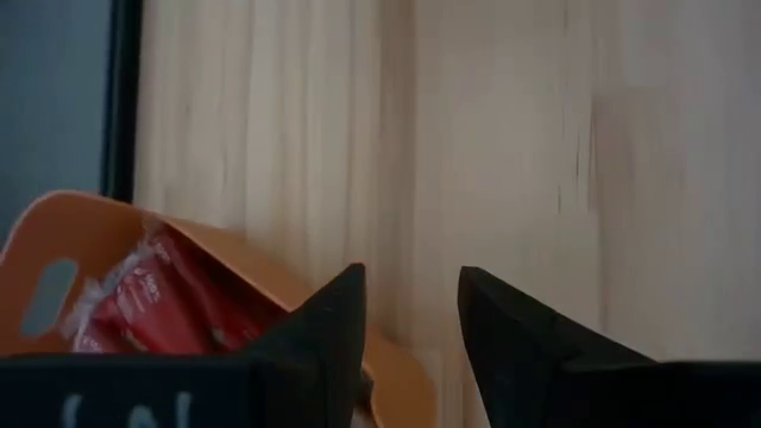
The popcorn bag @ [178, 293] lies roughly 17.0 cm from the fingertips.
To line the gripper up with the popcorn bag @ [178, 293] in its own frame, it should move 12.8 cm to the left and 6.0 cm down.
